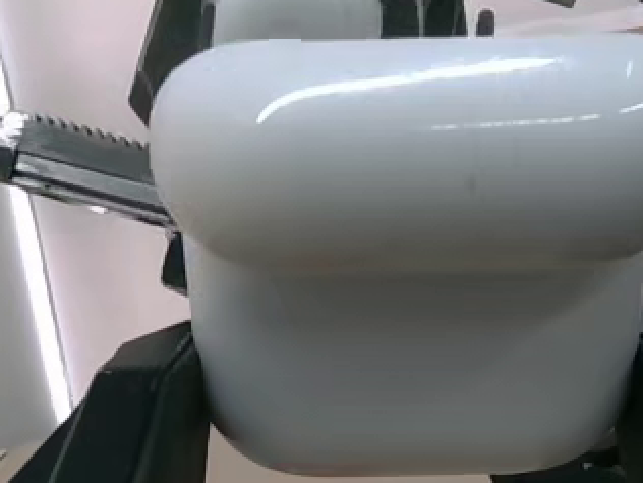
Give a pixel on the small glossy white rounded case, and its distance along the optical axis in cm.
(424, 249), 7.4 cm
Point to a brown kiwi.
I don't see a brown kiwi.
